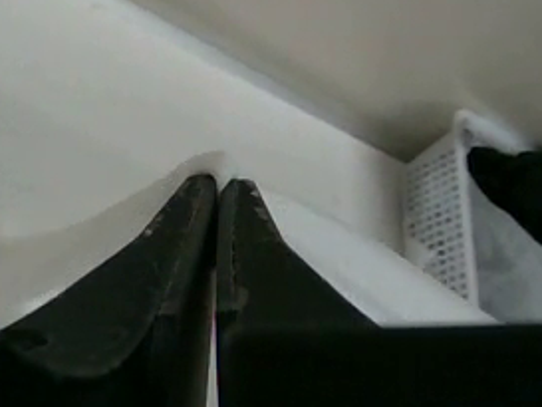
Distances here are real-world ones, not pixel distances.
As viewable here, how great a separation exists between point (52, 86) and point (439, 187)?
1.444 ft

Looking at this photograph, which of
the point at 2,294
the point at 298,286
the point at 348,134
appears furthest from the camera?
the point at 348,134

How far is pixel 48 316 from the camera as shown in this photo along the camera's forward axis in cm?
8.3

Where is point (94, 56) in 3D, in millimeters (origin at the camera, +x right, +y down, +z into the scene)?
(-148, -123, 632)

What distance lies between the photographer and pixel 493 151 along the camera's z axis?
894 mm

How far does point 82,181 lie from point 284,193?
22.3 cm

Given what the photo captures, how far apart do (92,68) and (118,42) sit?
1.63 inches

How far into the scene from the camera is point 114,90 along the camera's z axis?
0.638 m

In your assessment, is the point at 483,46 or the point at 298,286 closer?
the point at 298,286

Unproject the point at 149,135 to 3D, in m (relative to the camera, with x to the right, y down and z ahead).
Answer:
(-0.104, -0.058, 0.657)

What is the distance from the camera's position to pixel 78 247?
0.578 m

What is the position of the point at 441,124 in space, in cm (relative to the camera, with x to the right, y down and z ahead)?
(19.3, -9.1, 87.9)

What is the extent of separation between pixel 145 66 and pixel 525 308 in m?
0.446

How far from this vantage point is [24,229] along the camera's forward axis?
21.66 inches

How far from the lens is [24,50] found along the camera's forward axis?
0.583 m

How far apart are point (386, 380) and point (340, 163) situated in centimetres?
81.5

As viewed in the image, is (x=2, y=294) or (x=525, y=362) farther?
(x=2, y=294)

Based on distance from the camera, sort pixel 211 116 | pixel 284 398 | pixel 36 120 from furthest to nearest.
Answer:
1. pixel 211 116
2. pixel 36 120
3. pixel 284 398

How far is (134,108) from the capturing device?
0.650 metres

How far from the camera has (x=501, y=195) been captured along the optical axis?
866mm

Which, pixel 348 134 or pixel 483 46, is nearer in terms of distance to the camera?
pixel 483 46

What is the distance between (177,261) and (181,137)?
23.17 inches

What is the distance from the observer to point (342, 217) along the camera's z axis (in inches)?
32.35
